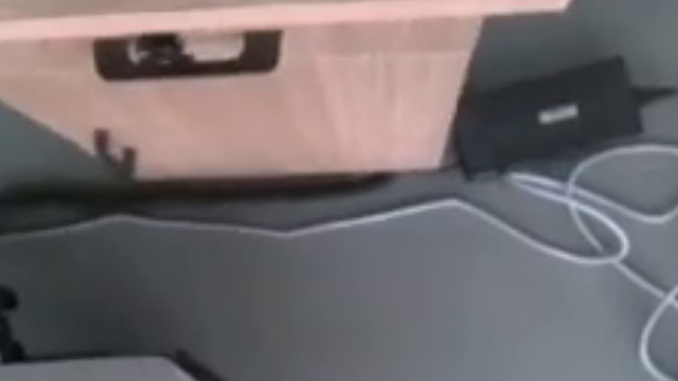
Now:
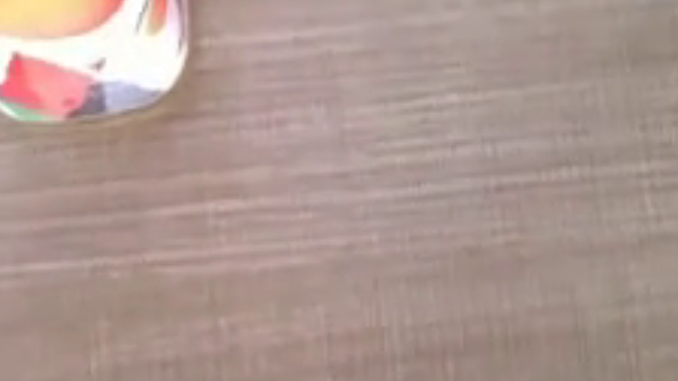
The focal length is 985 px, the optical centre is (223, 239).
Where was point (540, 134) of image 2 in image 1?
out of view
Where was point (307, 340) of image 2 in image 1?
out of view
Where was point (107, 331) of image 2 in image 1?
out of view
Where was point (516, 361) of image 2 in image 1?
out of view
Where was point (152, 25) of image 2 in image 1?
out of view
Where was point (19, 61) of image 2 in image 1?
out of view
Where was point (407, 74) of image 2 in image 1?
out of view
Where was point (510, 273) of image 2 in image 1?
out of view
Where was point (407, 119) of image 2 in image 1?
out of view
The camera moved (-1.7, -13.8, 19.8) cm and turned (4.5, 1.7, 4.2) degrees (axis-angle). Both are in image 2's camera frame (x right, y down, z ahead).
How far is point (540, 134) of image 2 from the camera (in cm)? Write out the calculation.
Match in image 1: out of view, so can't triangulate
Depth ≈ 27.2 cm
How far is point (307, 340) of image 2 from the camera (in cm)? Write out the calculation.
Match in image 1: out of view, so can't triangulate
Depth ≈ 27.1 cm
